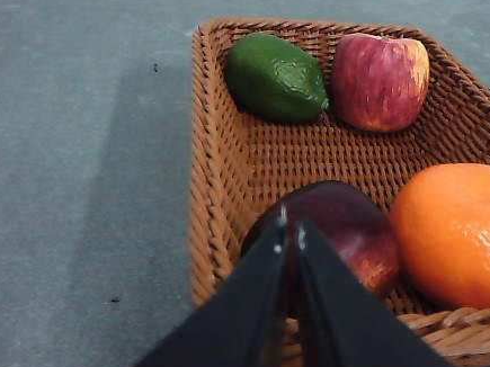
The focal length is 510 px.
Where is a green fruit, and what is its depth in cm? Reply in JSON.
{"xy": [275, 79], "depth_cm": 34.9}
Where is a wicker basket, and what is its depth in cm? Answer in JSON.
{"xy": [250, 160], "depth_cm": 33.5}
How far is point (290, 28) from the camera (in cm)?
41.2
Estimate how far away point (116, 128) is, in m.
0.368
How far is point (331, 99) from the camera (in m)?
0.373
